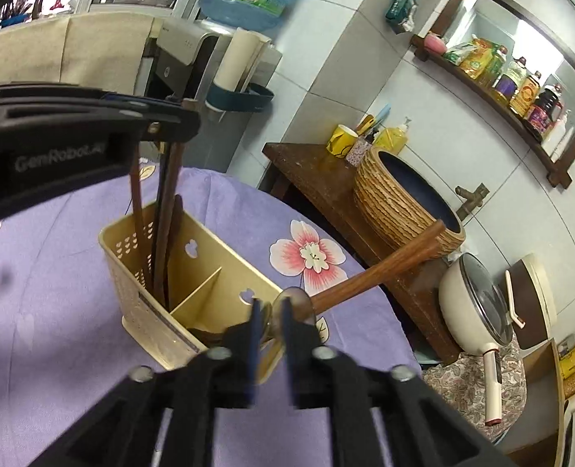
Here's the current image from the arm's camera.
Question: Estimate depth: the wooden handle seen at (377, 269). I need it in meters.
Answer: 0.142 m

Question: Does the camera see the point at (279, 112) from a shorter distance than the point at (449, 273)?
Answer: No

Question: Tell me if the beige plastic utensil holder seen at (141, 291) is farther away than the point at (275, 77).
Answer: No

Question: Range to the point at (126, 288)? I need it in meters.
Answer: 0.145 m

